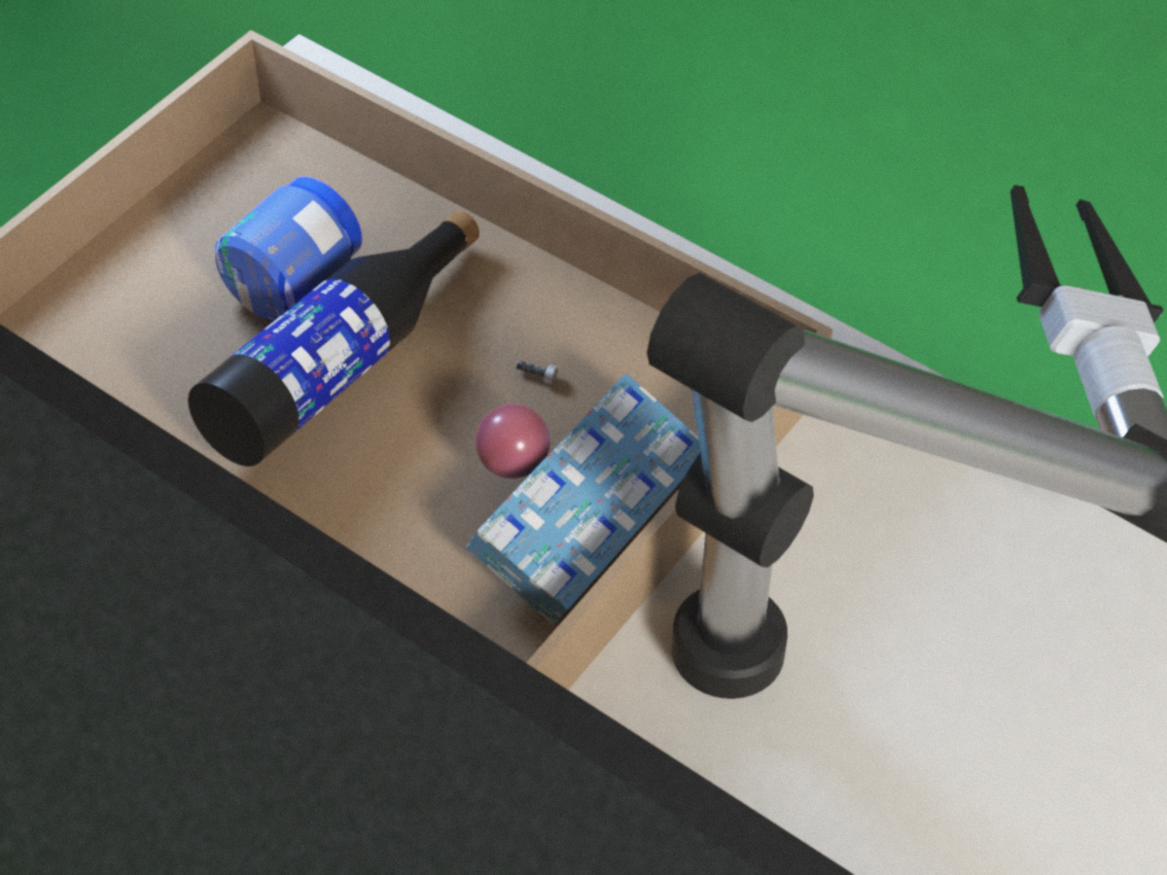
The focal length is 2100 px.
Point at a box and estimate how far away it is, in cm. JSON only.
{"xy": [586, 499], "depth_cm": 155.5}
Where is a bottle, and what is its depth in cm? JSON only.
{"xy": [321, 345], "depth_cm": 160.5}
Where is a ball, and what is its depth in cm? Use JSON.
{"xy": [512, 440], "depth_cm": 155.9}
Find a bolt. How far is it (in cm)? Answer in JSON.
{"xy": [539, 371], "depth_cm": 168.3}
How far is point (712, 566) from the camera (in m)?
1.42
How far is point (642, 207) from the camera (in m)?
2.80
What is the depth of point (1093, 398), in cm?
148.5
